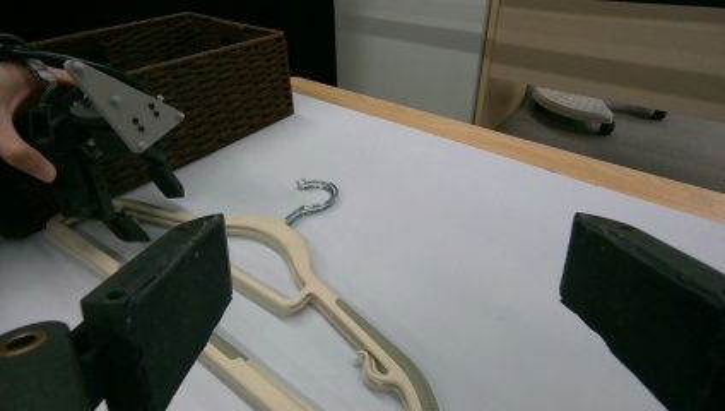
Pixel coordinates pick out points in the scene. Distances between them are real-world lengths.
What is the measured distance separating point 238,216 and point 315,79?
1.430m

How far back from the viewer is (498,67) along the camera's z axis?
1432mm

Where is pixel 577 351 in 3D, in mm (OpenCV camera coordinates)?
(147, 100, 253)

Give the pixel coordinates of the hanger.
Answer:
(291, 249)

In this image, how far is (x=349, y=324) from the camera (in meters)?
0.275

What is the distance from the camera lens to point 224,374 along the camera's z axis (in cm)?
24.9

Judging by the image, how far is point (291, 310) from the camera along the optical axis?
0.287m

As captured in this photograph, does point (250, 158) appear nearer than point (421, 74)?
Yes

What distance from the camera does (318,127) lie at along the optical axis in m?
0.538

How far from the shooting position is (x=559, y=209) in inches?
14.59

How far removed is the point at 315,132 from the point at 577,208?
13.31 inches

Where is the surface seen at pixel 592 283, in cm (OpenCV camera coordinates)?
(5.4, 1.8, 8.6)

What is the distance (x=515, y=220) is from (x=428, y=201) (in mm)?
87

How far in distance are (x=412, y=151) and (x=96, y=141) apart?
1.080 ft

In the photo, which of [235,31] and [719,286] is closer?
[719,286]

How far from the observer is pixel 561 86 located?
1321mm

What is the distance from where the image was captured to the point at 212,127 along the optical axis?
0.478 metres

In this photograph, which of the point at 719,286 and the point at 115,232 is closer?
the point at 719,286
